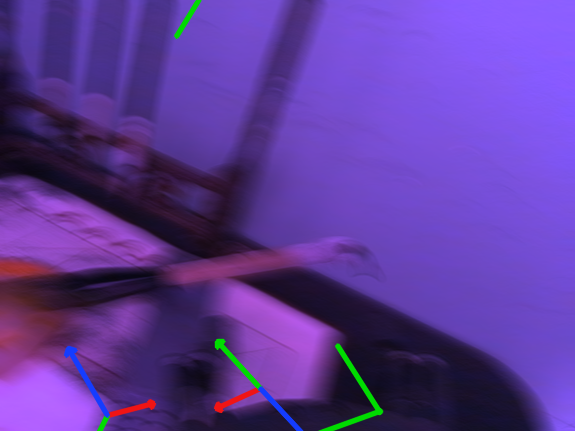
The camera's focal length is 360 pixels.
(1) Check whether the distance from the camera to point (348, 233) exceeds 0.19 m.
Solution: Yes.
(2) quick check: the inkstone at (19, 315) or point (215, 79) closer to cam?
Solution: The inkstone at (19, 315).
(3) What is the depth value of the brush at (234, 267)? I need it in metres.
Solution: 0.213 m.
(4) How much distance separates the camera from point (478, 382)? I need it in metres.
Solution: 0.374 m.
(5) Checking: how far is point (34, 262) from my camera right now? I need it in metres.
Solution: 0.277 m.
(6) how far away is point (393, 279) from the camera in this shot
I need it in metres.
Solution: 0.429 m.
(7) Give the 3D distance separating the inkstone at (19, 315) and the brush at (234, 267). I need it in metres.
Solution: 0.150 m.
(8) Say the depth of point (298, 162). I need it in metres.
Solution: 0.410 m.
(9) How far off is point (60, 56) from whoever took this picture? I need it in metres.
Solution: 0.295 m.
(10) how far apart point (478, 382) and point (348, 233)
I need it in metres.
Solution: 0.211 m.
